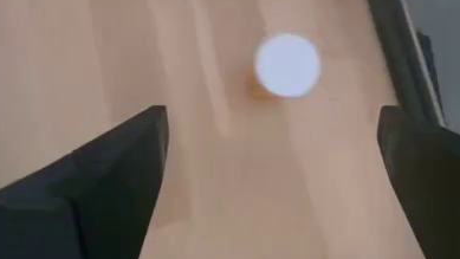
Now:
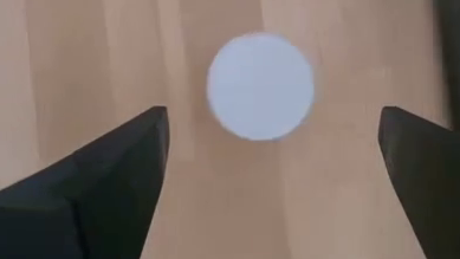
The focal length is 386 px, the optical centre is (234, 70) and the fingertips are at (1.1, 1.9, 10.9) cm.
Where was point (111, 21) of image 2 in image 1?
[162, 45]
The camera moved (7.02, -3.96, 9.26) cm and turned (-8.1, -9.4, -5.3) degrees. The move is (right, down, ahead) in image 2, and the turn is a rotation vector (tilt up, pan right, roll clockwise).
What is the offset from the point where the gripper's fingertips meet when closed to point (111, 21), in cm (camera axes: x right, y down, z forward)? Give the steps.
In image 1: (162, 45)
Lens distortion: small
With the camera's turn undone = (162, 45) rotated by (8.1, 9.4, 5.3) degrees = (231, -14)
Parallax in x = 231 - 111 = 120 px
Pixels from centre = 231 - 234 = -3 px
Depth = (focal length × move right - pixels from centre × move ahead) / parallax = (386 × 7.02 - (-3) × 9.26) / 120 = (2709.72 - (-27.78)) / 120 = 2737.5 / 120 = 22.8 cm
Right of the camera = (x - centre x) × depth / focal length = (111 - 234) × 22.8 / 386 = -7.3 cm
Down from the camera = (y - centre y) × depth / focal length = (21 - 70) × 22.8 / 386 = -2.9 cm
From the fingertips = (right, down, depth) - fingertips = (-7.3, -2.9, 22.8) - (1.1, 1.9, 10.9) = (-8.4, -4.8, 11.9) cm
If I closed now, would that point be between the fingertips? no
